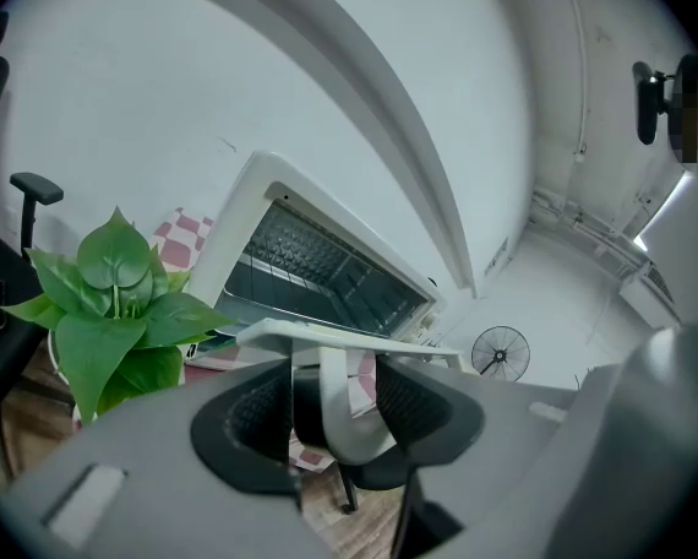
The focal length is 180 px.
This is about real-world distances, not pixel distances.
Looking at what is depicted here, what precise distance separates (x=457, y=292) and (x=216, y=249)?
8.031 feet

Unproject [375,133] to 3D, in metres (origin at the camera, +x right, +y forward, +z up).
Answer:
(0.110, 0.593, 0.562)

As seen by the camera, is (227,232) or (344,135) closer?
(227,232)

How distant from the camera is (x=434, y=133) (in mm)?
554

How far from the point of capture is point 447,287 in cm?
183.4

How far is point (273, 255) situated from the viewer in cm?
38.8

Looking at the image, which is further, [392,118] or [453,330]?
[453,330]

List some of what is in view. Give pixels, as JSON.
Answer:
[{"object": "white handle", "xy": [337, 408]}]

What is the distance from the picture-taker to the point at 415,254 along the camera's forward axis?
118.0 centimetres

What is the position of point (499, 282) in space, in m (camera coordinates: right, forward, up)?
(2.250, 2.381, -0.065)

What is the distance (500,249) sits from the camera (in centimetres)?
184.3

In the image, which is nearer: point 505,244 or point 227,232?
point 227,232

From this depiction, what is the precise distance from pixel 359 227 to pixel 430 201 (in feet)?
3.339

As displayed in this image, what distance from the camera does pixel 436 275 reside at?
60.16 inches

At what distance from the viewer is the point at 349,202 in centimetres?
72.8

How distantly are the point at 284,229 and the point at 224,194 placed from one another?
328 mm

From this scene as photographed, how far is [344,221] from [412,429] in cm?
14.8

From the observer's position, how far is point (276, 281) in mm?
377
